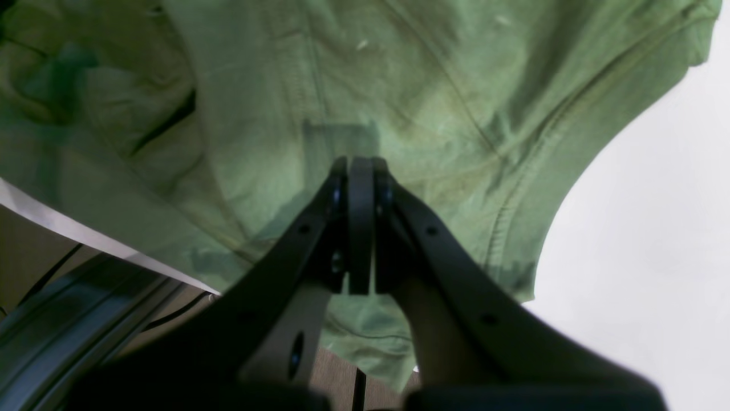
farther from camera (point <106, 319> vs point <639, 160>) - Point <106, 319>.
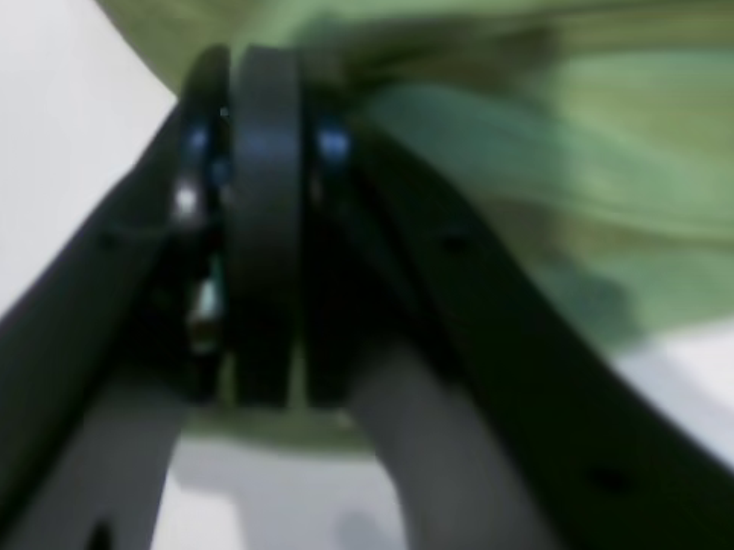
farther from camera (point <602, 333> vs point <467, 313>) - Point <602, 333>.
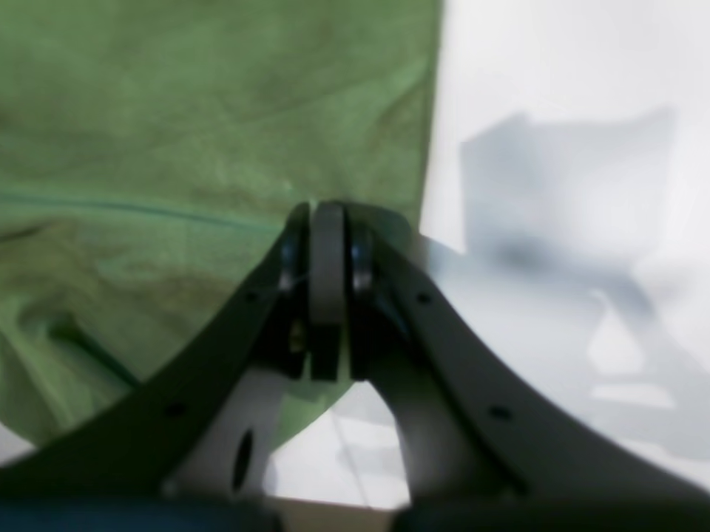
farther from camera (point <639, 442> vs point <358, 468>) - Point <358, 468>.
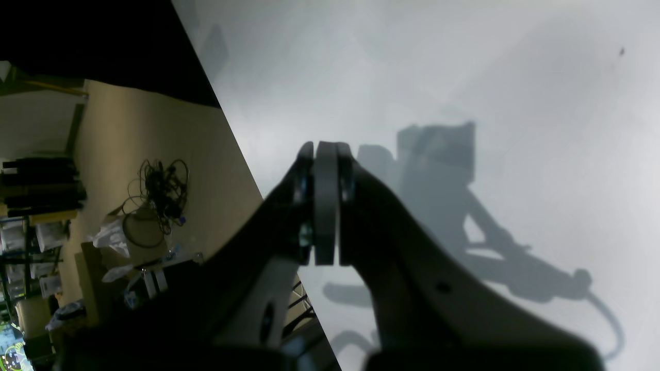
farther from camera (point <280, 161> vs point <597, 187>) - Point <280, 161>.
